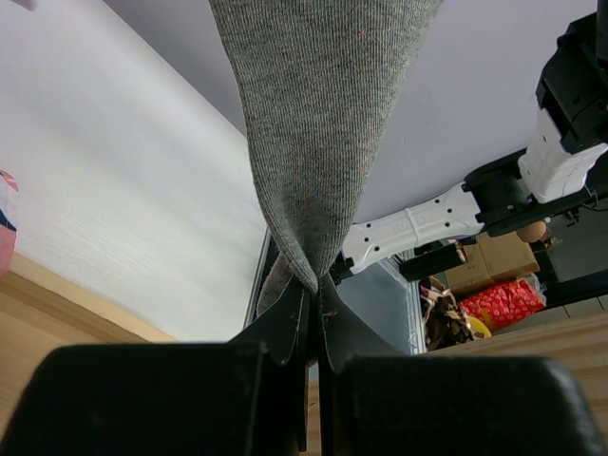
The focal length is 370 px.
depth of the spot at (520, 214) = 475 millimetres
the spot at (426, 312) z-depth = 1238 millimetres
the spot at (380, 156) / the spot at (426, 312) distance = 657 millimetres
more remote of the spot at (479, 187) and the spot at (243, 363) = The spot at (479, 187)
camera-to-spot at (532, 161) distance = 412 millimetres
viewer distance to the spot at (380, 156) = 808 millimetres
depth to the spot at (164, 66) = 629 millimetres
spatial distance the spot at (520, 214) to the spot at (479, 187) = 61 millimetres
